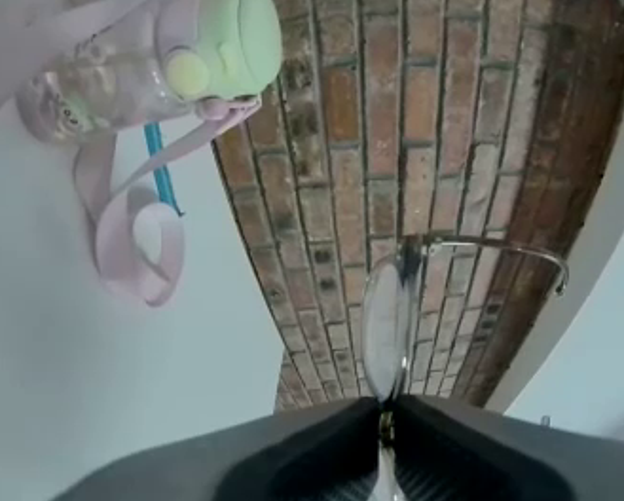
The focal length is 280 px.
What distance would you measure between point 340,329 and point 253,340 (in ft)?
0.763

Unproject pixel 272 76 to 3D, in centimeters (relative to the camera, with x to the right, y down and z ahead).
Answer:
(-2.8, -10.5, 16.5)

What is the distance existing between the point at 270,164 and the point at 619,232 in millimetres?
599

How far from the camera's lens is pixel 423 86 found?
362mm

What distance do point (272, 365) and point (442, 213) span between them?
515 millimetres

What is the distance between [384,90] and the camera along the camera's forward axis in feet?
1.232

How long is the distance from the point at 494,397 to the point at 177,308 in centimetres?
112.0

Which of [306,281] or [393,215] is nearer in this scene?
[393,215]

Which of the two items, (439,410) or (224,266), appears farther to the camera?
(224,266)

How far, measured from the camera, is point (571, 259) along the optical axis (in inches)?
17.53

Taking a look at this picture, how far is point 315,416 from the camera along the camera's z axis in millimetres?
82

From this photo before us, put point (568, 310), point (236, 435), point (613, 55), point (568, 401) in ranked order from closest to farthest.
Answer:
point (236, 435), point (613, 55), point (568, 310), point (568, 401)

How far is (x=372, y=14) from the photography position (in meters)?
0.317

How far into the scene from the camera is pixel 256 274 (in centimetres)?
61.7

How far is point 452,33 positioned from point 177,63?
0.374 meters

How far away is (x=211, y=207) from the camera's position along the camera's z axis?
18.12 inches

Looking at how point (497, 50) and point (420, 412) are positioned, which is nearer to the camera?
point (420, 412)

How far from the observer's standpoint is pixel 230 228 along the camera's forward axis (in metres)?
0.518

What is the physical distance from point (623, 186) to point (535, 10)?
31.5 centimetres

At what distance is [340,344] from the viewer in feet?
2.484

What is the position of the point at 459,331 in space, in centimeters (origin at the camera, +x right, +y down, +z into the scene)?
(40.4, 22.8, 70.4)

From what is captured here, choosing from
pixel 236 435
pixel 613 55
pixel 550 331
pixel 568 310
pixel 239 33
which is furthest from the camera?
pixel 550 331

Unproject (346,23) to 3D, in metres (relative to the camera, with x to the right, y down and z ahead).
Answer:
(0.030, -0.304, 0.330)
